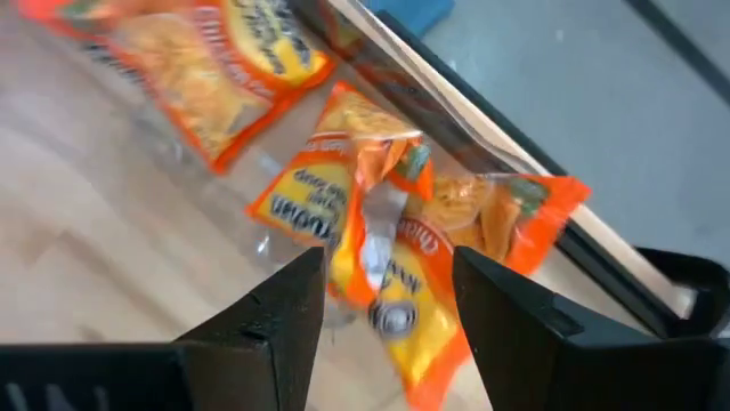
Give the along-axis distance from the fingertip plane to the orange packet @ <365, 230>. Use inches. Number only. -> 2.8
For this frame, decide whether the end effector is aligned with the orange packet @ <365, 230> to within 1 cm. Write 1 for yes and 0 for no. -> 0
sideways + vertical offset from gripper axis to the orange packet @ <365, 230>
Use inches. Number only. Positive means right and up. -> (-0.4, -0.8)
